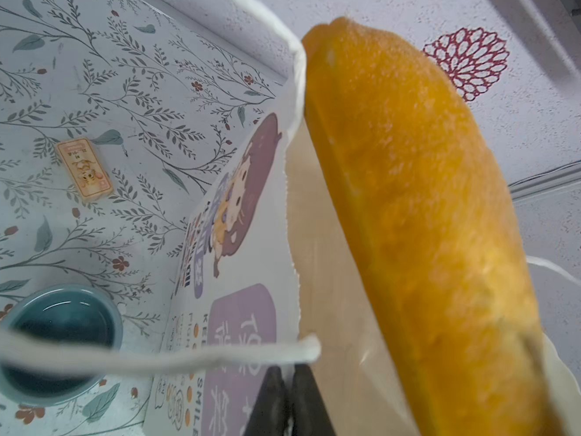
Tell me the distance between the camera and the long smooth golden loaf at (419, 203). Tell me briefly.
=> Around 3.7 inches.
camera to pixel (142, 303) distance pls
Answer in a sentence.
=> That's 12.1 inches.
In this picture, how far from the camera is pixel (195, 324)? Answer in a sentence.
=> Its depth is about 8.1 inches.
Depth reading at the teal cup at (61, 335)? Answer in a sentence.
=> The camera is 10.2 inches from the teal cup at (61, 335).
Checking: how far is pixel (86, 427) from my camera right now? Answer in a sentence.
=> It's about 10.2 inches away.
